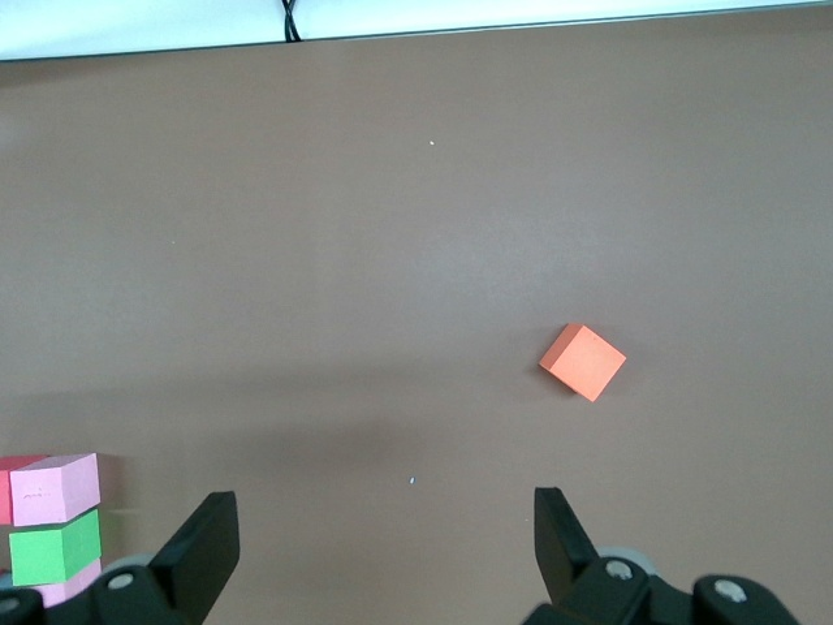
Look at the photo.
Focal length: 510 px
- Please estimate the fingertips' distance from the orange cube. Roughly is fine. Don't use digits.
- four hundred twenty-two millimetres
